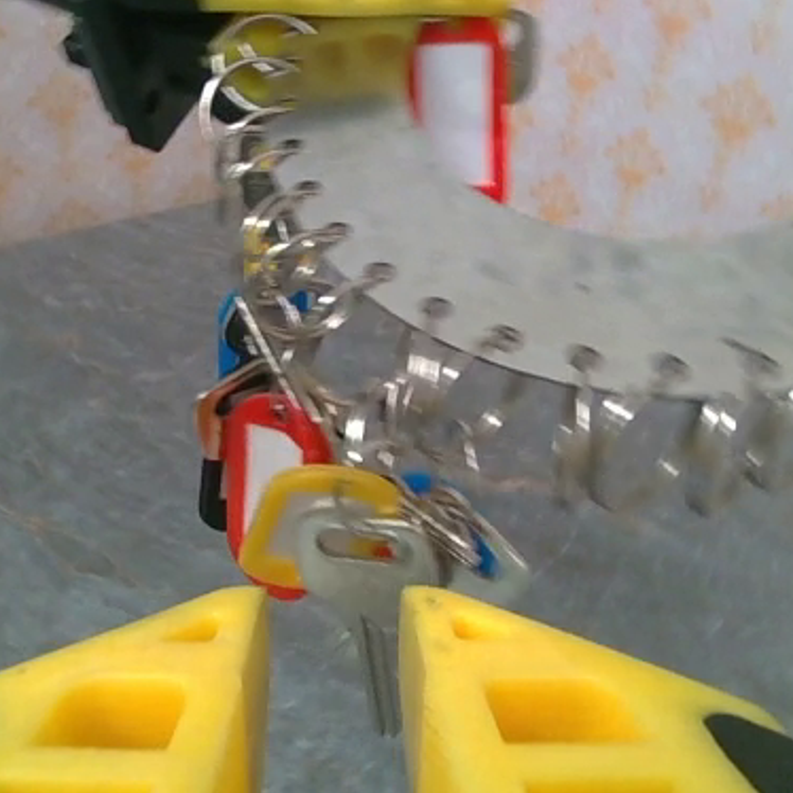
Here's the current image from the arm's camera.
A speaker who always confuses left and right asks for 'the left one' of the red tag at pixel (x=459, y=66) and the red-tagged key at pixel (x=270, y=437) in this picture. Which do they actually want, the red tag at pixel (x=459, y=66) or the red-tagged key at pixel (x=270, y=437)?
the red tag

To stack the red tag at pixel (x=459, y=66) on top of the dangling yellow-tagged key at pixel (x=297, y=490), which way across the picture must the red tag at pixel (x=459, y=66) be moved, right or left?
left

